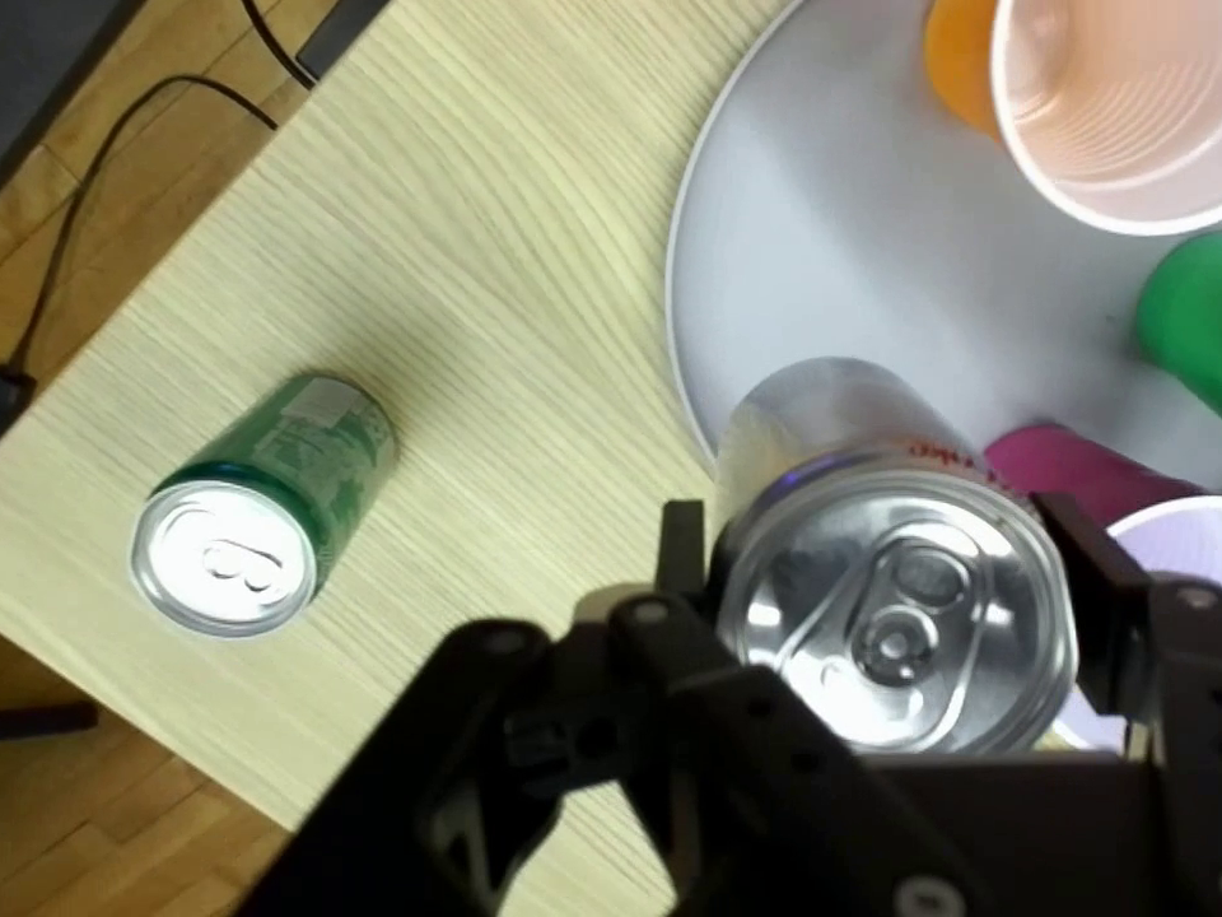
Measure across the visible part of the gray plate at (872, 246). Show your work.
True size ≈ 18.9 cm
Edges: (674, 216), (1165, 252)
Size in pixels = √((1165 - 674)² + (252 - 216)²) = 492 px
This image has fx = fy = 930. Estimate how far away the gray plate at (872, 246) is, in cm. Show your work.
Distance = focal length × true size / size in pixels = 930 × 18.9 / 492 = 35.7 cm
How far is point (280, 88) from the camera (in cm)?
102.3
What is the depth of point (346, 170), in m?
0.340
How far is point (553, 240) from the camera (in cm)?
35.3
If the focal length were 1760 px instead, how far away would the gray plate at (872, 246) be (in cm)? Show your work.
Distance = focal length × true size / size in pixels = 1760 × 18.9 / 492 = 67.6 cm
